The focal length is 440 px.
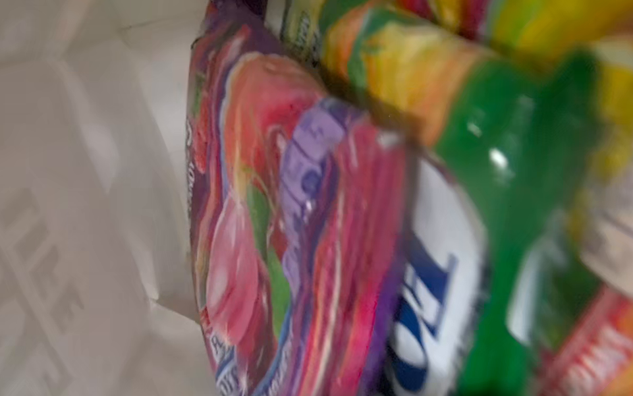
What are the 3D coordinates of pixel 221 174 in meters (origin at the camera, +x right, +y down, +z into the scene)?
(-0.029, -0.006, 0.131)

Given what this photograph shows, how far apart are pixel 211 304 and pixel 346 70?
79 mm

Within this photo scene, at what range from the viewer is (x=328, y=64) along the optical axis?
111mm

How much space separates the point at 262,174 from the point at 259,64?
0.084ft

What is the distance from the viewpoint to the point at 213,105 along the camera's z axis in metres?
0.129

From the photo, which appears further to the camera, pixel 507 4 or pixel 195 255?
pixel 195 255

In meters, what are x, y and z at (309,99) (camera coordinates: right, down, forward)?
(-0.002, -0.018, 0.093)

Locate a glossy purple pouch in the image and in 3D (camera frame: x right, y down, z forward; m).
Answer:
[290, 260], at (-0.006, 0.013, 0.098)

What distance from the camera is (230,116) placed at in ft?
0.393

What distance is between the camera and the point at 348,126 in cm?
8.1

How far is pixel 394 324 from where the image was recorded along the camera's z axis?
8.6cm

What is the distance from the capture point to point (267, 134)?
0.336 feet

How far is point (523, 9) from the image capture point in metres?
0.082

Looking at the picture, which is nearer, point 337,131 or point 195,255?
point 337,131

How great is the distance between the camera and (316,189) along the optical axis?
3.44 inches

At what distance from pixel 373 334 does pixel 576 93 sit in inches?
1.97

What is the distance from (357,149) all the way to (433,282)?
1.00 inches
